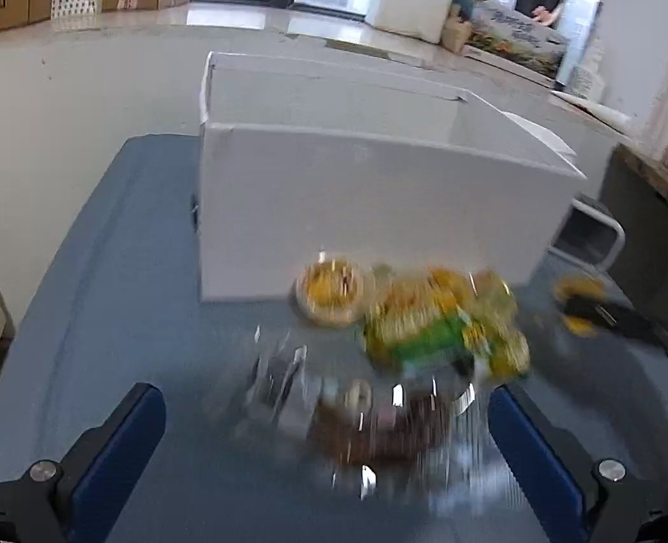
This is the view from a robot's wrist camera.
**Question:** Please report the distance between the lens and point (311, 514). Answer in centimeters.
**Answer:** 16.1cm

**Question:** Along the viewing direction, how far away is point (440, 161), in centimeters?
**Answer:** 22.2cm

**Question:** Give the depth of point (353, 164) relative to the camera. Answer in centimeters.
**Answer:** 20.8cm

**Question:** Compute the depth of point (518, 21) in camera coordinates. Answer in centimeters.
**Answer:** 71.1cm

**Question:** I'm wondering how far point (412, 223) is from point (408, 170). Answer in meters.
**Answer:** 0.041m

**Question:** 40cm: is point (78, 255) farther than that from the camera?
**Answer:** No

